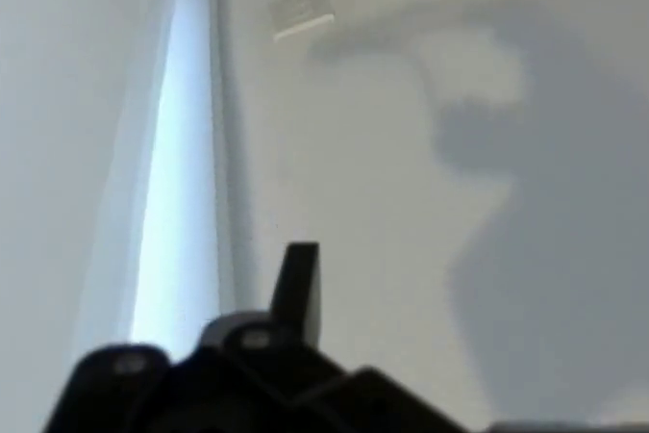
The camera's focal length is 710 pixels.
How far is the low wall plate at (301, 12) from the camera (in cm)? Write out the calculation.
True size ≈ 6.6 cm
Edges: (272, 20), (330, 1)
Apparent size = √((330 - 272)² + (20 - 1)²) = 61 px
Distance from the camera = focal length × true size / apparent size = 710 × 6.6 / 61 = 76.8 cm
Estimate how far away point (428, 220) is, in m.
0.428
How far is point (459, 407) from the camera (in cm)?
32.3
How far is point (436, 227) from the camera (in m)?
0.420
